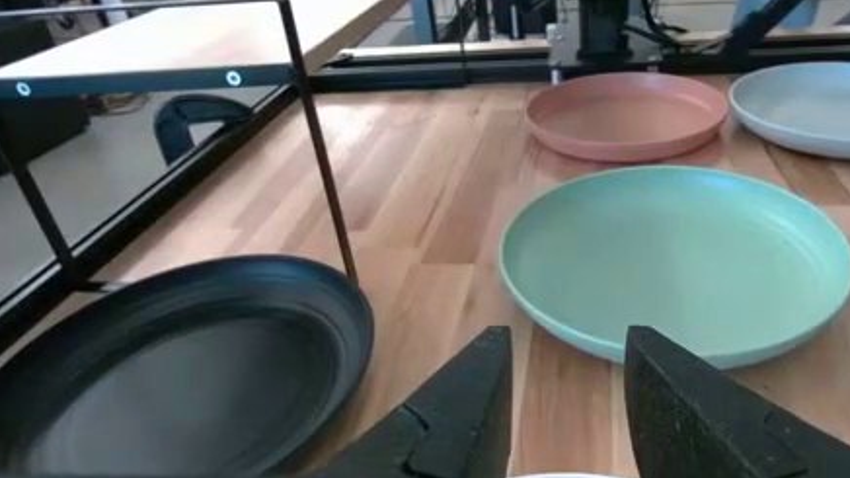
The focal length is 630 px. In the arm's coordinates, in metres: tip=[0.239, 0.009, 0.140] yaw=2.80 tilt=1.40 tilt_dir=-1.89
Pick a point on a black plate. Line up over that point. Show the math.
Black plate: at (188, 383)
Going straight down, the gripper lands: below the image
Offset right in the image ≈ -0.204 m
Offset up in the image ≈ 0.170 m
Image right, in the arm's axes = (cos(yaw), sin(yaw)) = (cos(2.80), sin(2.80)) = (-0.942, 0.335)
Image up, in the arm's axes = (-sin(yaw), cos(yaw)) = (-0.335, -0.942)
Move = offset right × image right + offset up × image up = -0.204 × (-0.942, 0.335) + 0.170 × (-0.335, -0.942) = (0.135, -0.228) m
New position = tip + move = (0.239, 0.009) + (0.135, -0.228) = (0.374, -0.219) m
Length of the move = √(0.135² + (-0.228)²) = 0.265 m
Lined up before the move (within 0.02 m)? 0.265 ≥ 0.02, so no
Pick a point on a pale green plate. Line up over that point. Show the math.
Pale green plate: at (685, 250)
Going straight down, the gripper lands: below the image
Offset right in the image ≈ 0.084 m
Offset up in the image ≈ 0.273 m
Image right, in the arm's axes = (cos(yaw), sin(yaw)) = (cos(2.80), sin(2.80)) = (-0.942, 0.335)
Image up, in the arm's axes = (-sin(yaw), cos(yaw)) = (-0.335, -0.942)
Move = offset right × image right + offset up × image up = 0.084 × (-0.942, 0.335) + 0.273 × (-0.335, -0.942) = (-0.171, -0.229) m
New position = tip + move = (0.239, 0.009) + (-0.171, -0.229) = (0.068, -0.220) m
Length of the move = √((-0.171)² + (-0.229)²) = 0.286 m
Lined up before the move (within 0.02 m)? 0.286 ≥ 0.02, so no
